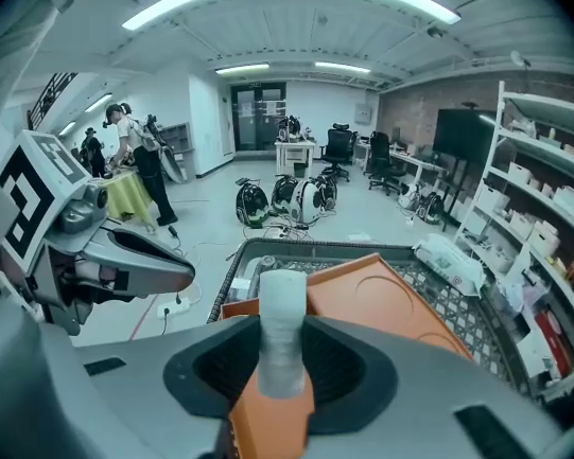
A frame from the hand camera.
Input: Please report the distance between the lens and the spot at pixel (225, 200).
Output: 90.2 in.
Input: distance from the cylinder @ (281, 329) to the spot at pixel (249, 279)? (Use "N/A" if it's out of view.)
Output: 9.2 in.
